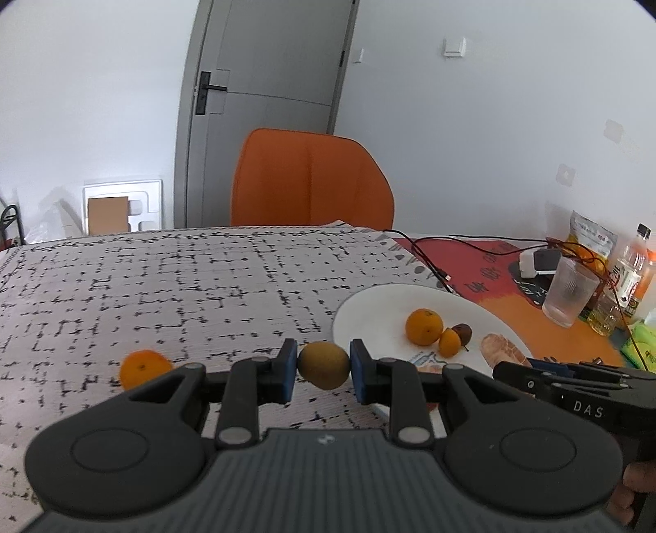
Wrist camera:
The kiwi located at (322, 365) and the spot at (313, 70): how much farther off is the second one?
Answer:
51.0 in
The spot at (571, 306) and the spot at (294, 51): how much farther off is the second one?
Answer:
36.9 in
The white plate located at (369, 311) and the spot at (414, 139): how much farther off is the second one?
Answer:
32.3 in
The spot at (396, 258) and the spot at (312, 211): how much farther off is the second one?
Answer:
13.2 in
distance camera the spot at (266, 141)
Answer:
26.9 in
